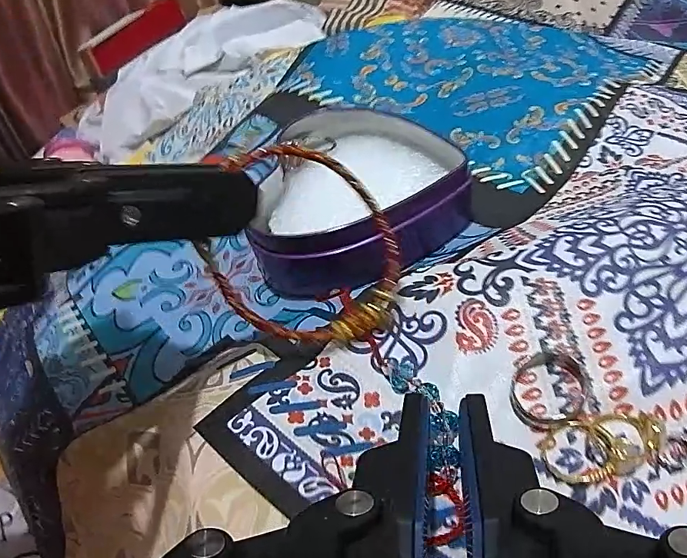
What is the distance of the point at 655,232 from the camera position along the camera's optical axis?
0.137m

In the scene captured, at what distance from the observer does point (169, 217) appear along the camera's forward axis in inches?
4.41

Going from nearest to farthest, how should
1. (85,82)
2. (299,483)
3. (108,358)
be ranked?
(299,483)
(108,358)
(85,82)

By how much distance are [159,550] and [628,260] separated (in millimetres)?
173

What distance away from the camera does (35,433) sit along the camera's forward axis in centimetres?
18.2

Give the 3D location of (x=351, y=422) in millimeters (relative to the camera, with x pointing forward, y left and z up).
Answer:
(124, -2, -38)

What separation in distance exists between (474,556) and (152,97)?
81.0cm

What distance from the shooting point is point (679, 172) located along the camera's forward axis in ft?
0.586

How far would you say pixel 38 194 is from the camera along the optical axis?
3.21 inches

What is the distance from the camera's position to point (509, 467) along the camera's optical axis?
84 millimetres

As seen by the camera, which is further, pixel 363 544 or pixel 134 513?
pixel 134 513

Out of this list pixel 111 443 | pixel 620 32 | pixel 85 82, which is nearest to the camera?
pixel 111 443

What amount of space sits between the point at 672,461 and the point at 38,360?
27.3 cm

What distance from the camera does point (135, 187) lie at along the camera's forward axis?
0.106m

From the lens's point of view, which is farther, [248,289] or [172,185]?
[248,289]

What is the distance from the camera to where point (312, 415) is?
0.127 m

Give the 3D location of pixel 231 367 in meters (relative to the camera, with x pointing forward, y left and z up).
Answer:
(0.147, 0.036, -0.027)

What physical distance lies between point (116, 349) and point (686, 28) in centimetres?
66.3

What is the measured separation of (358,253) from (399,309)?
0.138 feet

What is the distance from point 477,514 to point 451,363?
6.4cm

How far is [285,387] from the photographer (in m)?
0.135

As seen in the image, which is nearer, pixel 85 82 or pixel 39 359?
pixel 39 359

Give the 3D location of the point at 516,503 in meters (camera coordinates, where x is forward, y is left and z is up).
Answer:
(0.071, -0.028, -0.039)
